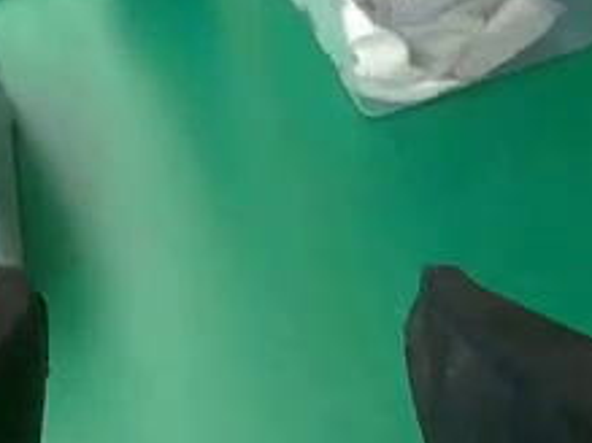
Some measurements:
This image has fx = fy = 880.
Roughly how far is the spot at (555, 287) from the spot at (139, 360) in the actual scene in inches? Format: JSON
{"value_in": 7.9}
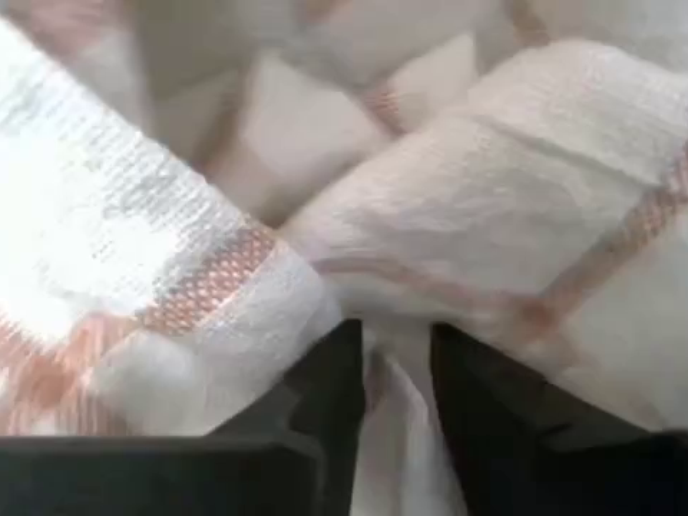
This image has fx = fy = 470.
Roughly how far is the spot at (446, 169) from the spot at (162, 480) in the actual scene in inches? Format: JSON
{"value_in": 2.9}
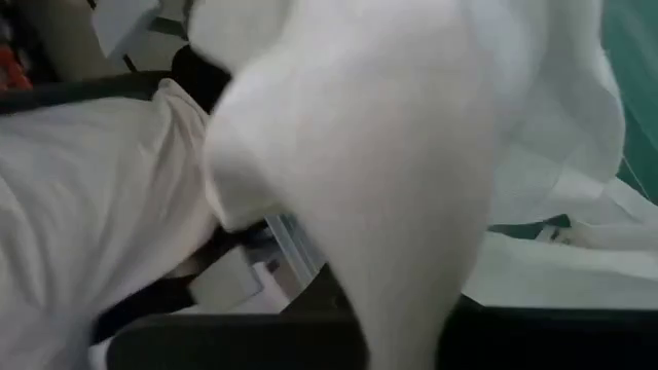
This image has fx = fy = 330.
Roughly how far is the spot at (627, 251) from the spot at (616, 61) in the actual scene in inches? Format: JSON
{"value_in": 4.6}
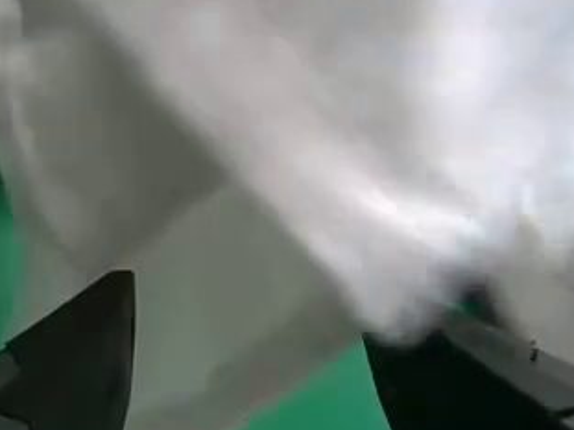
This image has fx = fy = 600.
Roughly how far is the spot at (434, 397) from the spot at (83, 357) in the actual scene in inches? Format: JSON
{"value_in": 1.9}
